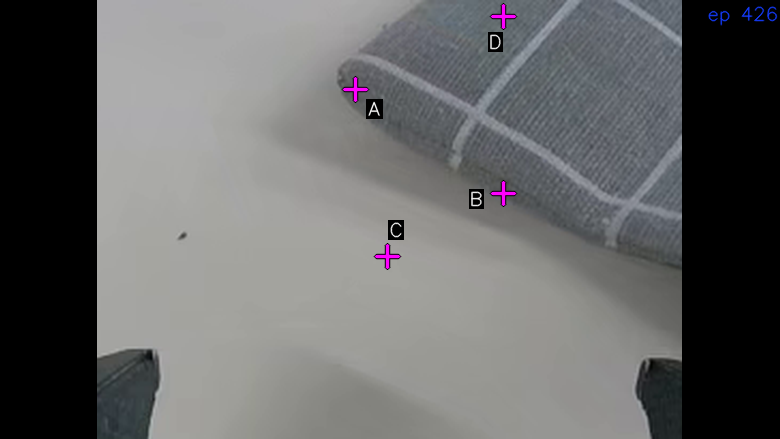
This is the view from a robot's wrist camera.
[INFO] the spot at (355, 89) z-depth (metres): 0.176
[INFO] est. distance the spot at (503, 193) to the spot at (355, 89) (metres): 0.037
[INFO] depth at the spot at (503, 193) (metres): 0.172
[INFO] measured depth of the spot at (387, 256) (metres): 0.166
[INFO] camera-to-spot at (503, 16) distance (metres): 0.182
